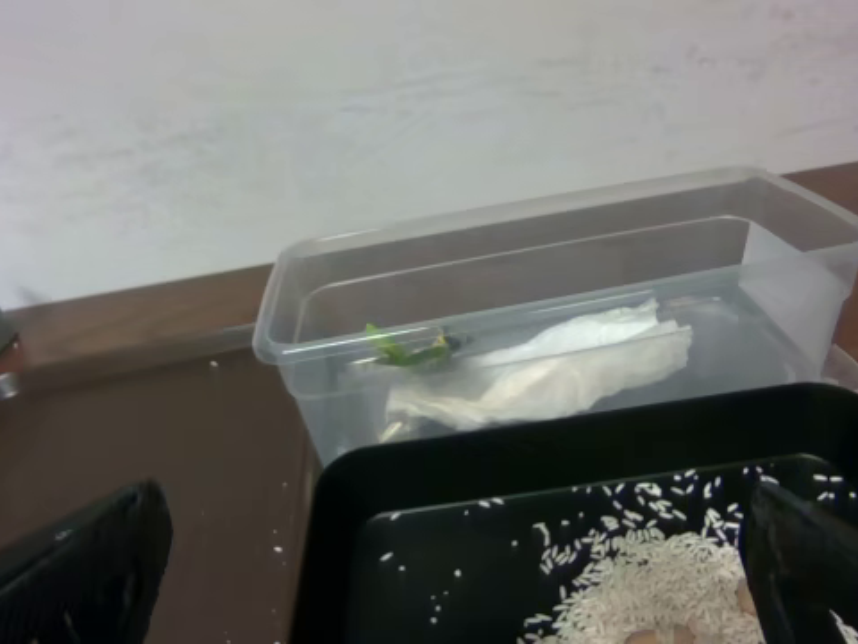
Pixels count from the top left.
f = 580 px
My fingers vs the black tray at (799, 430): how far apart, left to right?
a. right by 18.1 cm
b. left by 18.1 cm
a
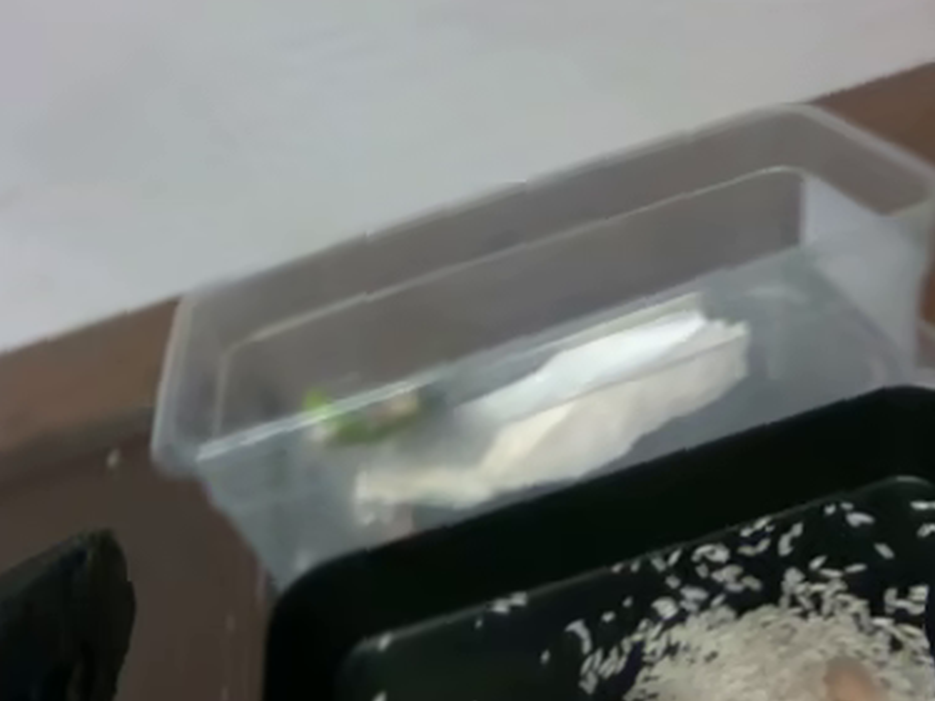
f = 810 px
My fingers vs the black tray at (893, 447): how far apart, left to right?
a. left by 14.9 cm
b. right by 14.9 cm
b
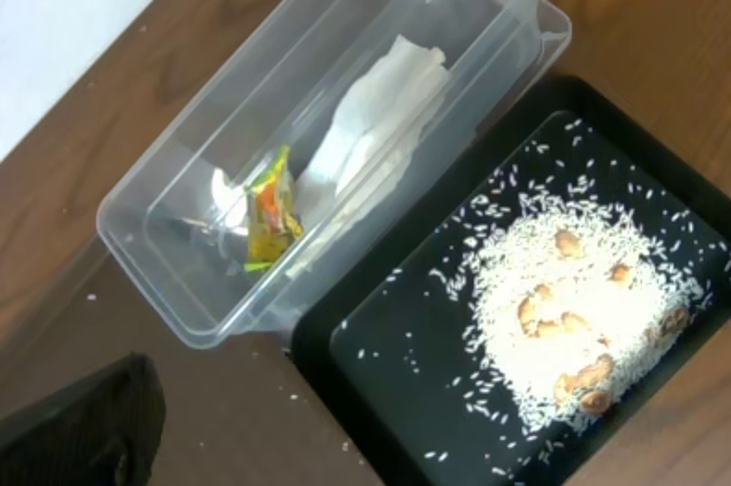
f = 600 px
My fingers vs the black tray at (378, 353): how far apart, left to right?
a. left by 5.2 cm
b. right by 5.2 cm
a
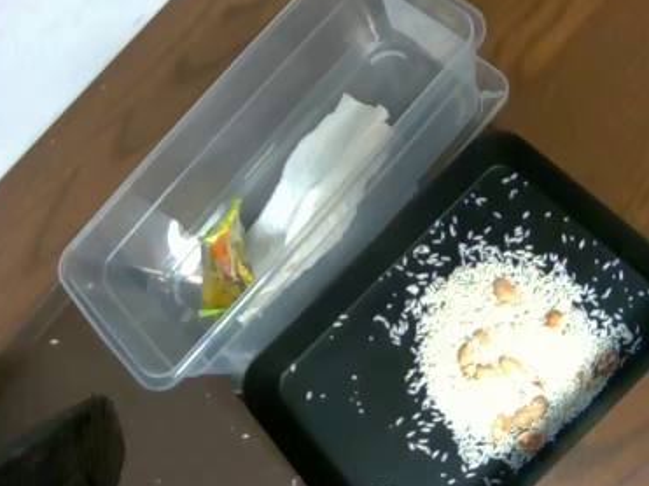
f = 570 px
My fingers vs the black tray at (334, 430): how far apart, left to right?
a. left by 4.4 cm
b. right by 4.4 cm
a
